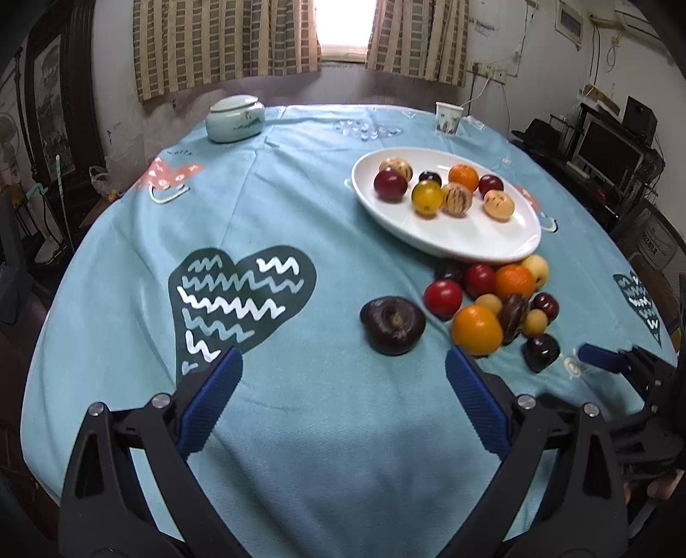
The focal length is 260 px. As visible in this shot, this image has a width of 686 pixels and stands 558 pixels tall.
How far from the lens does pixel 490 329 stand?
0.551ft

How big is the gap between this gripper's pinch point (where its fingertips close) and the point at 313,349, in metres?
0.06

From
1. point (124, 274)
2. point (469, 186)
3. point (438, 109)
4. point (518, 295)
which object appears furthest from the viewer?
point (438, 109)

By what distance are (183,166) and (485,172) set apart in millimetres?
521

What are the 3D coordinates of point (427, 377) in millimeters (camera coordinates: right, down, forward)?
(61, 75, 173)

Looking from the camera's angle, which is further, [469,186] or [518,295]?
[469,186]

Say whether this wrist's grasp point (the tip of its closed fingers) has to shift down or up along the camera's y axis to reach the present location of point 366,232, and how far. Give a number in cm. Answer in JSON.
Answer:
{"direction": "up", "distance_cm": 7.7}

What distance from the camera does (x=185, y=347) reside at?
0.17 m

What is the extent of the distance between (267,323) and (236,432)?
3.49 inches

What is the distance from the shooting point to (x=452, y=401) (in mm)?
158

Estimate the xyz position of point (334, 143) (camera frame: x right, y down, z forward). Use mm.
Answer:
(-15, -248, 465)

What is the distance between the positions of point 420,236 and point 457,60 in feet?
3.74

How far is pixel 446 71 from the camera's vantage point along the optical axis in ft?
2.72

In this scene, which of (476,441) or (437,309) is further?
(437,309)

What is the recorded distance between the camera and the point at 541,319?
0.18 m

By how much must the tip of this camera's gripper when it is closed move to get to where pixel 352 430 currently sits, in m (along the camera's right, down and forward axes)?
(0.007, 0.065, 0.015)

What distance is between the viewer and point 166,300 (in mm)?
202

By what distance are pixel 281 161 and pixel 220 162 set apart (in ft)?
0.37

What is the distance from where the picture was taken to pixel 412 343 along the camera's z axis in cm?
17.9

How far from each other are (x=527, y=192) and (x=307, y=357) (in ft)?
1.57

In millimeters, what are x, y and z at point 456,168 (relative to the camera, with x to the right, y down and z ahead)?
(163, -148, 331)

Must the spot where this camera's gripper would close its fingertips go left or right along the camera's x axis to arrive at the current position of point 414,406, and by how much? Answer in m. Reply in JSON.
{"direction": "right", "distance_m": 0.049}

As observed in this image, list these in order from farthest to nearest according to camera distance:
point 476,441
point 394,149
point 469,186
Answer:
point 394,149 > point 469,186 > point 476,441

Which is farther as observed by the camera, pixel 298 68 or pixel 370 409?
pixel 298 68

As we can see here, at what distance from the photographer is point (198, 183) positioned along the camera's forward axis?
34.6 centimetres

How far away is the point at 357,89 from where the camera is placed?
3.300 ft

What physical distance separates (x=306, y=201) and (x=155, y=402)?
0.28m
